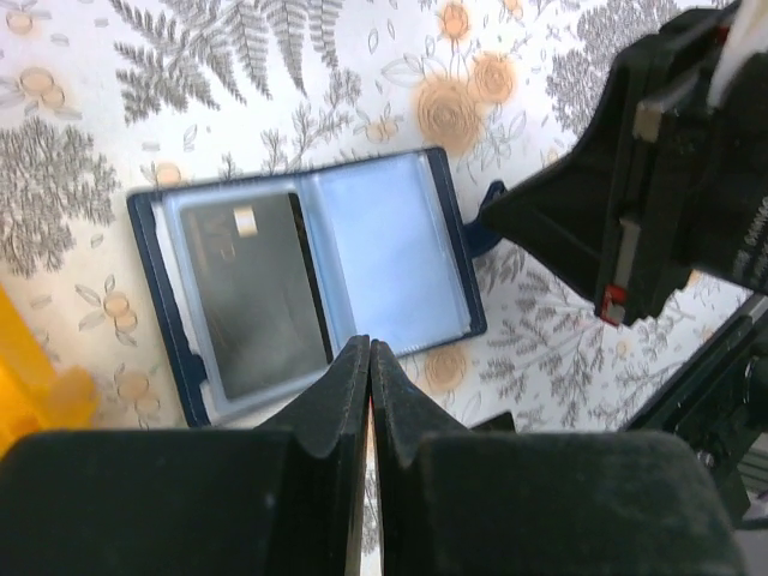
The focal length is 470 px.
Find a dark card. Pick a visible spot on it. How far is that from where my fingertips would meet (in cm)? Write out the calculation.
Where the fingertips would meet: pixel (369, 349), depth: about 14.9 cm
Dark card: pixel (249, 246), depth: about 21.3 cm
Forward = object depth - fingertip depth = 21.3 - 14.9 = 6.4 cm
Right of the fingertips: about -5.5 cm
Down from the fingertips: about -3.9 cm
Distance = sqrt(forward^2 + right^2 + down^2) = sqrt(6.4^2 + (-5.5)^2 + (-3.9)^2) = 9.3 cm
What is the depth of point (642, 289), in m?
0.166
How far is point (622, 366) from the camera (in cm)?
31.9
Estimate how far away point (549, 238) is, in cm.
21.5
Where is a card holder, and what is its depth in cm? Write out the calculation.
Pixel: (270, 269)
Edge pixels: (157, 312), (465, 238)
Apparent span = sqrt((465 - 157)^2 + (312 - 238)^2) = 317 px
True span: about 15.6 cm
Depth = focal length * true span / apparent span = 470 * 15.6 / 317 = 23.1 cm
